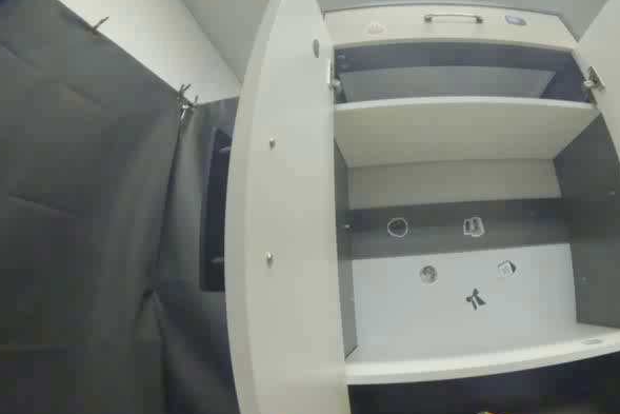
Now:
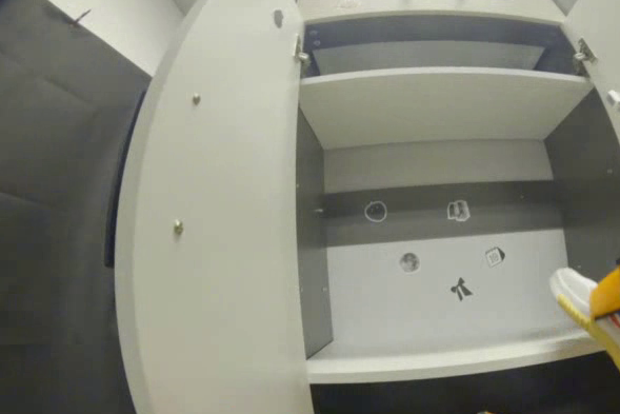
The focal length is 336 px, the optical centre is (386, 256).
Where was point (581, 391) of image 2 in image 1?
[583, 392]
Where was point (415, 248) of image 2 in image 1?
[433, 261]
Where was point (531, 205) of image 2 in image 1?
[540, 222]
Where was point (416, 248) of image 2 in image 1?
[434, 261]
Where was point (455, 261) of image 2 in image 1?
[470, 273]
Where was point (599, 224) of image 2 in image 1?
[602, 240]
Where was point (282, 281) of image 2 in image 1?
[328, 295]
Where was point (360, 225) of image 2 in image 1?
[383, 240]
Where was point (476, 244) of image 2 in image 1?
[489, 258]
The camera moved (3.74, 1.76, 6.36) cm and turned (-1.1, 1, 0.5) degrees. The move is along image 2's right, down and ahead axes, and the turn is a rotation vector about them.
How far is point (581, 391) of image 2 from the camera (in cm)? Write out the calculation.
In image 1: (583, 392)
Lens distortion: too large to triangulate
Estimated depth ≈ 59.5 cm
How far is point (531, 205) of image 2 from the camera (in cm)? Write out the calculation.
In image 1: (540, 222)
Lens distortion: too large to triangulate
Estimated depth ≈ 73.2 cm
